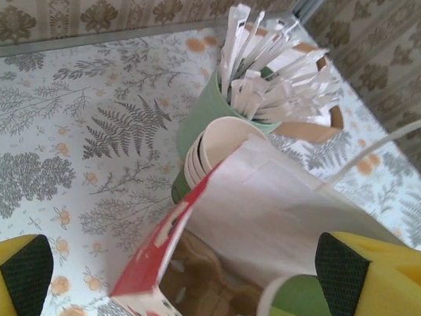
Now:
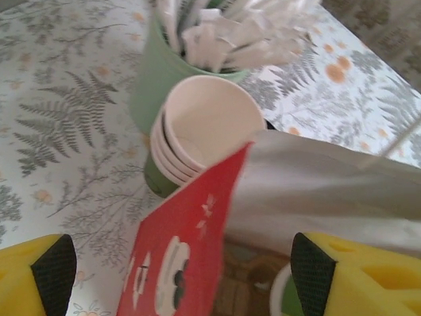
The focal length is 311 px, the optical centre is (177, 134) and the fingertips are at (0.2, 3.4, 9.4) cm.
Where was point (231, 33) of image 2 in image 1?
[265, 91]
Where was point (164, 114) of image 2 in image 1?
[201, 137]
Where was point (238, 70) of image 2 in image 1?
[267, 122]
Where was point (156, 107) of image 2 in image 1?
[196, 135]
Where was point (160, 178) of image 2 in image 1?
[184, 189]
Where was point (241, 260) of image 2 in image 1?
[229, 283]
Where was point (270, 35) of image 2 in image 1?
[293, 100]
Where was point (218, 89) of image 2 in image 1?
[245, 131]
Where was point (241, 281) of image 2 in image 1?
[224, 299]
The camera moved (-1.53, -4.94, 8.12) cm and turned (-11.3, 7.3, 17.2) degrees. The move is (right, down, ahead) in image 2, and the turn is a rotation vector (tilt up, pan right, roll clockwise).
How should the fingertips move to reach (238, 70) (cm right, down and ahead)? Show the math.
In image 1: (267, 122)
Lens distortion: small
Corrected for the turn = (267, 122) rotated by (11.3, -7.3, -17.2) degrees = (211, 41)
Parallax in y = 41 - 70 = -29 px
Pixels from centre = 41 - 134 = -93 px
Depth = (focal length * move down - pixels from centre * move ahead) / parallax = (311 * (-4.94) - (-93) * 8.12) / (-29) = (-1536.34 - (-755.16)) / (-29) = -781.18 / (-29) = 26.9 cm
Right of the camera = (x - centre x) * depth / focal length = (238 - 177) * 26.9 / 311 = 5.3 cm
Down from the camera = (y - centre y) * depth / focal length = (70 - 134) * 26.9 / 311 = -5.5 cm
From the fingertips = (right, down, depth) - fingertips = (5.3, -5.5, 26.9) - (0.2, 3.4, 9.4) = (5.1, -8.9, 17.5) cm
Between the fingers? no
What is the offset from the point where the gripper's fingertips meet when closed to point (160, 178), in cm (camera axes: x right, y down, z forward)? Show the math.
In image 1: (184, 189)
Lens distortion: small
Corrected for the turn = (184, 189) rotated by (11.3, -7.3, -17.2) degrees = (152, 129)
Parallax in y = 129 - 178 = -49 px
Pixels from centre = 129 - 134 = -5 px
Depth = (focal length * move down - pixels from centre * move ahead) / parallax = (311 * (-4.94) - (-5) * 8.12) / (-49) = (-1536.34 - (-40.6)) / (-49) = -1495.74 / (-49) = 30.5 cm
Right of the camera = (x - centre x) * depth / focal length = (160 - 177) * 30.5 / 311 = -1.7 cm
Down from the camera = (y - centre y) * depth / focal length = (178 - 134) * 30.5 / 311 = 4.3 cm
From the fingertips = (right, down, depth) - fingertips = (-1.7, 4.3, 30.5) - (0.2, 3.4, 9.4) = (-1.9, 0.9, 21.1) cm
Between the fingers? no
